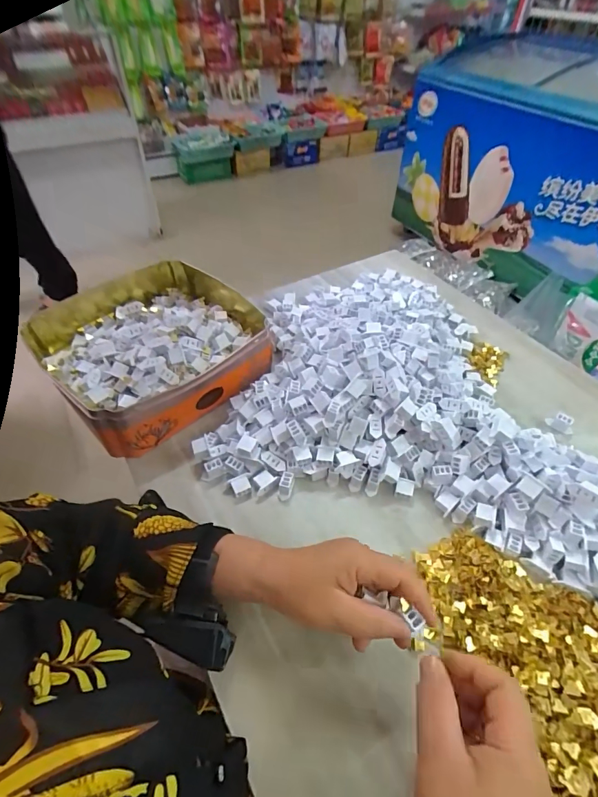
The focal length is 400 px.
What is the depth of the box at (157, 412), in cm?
56.5
